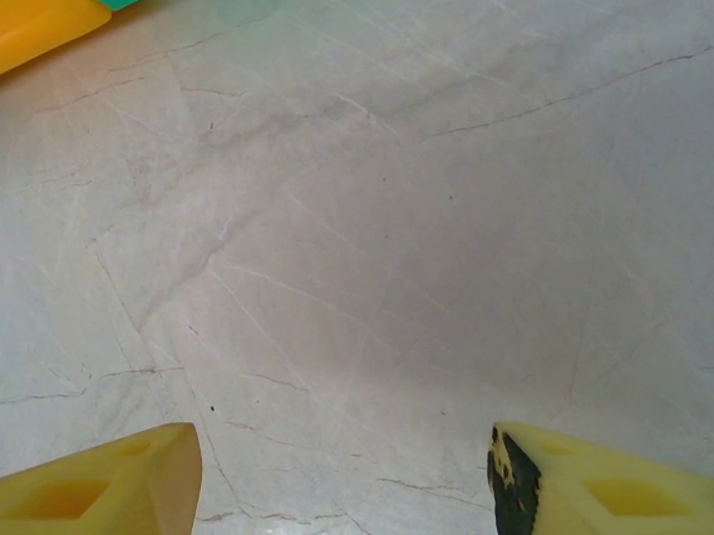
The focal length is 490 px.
**Question:** camera distance: pixel (428, 219) less than pixel (264, 188)? Return a boolean.
**Answer:** True

**Question:** quick check: pixel (47, 89) or pixel (279, 480) closer to cam?
**Answer:** pixel (279, 480)

**Question:** Determine whether pixel (533, 331) is positioned farther from the camera than pixel (309, 3). Return a boolean.
**Answer:** False

**Question:** For the log: distance between pixel (533, 331) and pixel (600, 352)? (Unit: cm) Number only.
**Answer:** 1.6

**Question:** What's the z-distance of pixel (600, 352) from the camera? (Unit: cm) Number only.
**Answer:** 12.0

